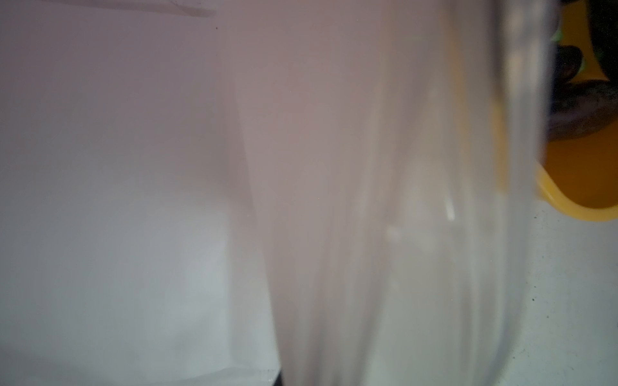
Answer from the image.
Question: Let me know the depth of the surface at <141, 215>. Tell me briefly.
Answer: 16 cm or so.

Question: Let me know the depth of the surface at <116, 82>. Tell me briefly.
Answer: 15 cm or so.

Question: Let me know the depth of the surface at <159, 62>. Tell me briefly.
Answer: 16 cm or so.

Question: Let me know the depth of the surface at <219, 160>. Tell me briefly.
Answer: 16 cm or so.

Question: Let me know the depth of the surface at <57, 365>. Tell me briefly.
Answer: 16 cm or so.

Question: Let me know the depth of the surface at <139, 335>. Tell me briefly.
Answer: 16 cm or so.

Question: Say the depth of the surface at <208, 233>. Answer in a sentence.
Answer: I'd say 17 cm.

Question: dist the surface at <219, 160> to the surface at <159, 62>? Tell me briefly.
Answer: Around 8 cm, point to point.

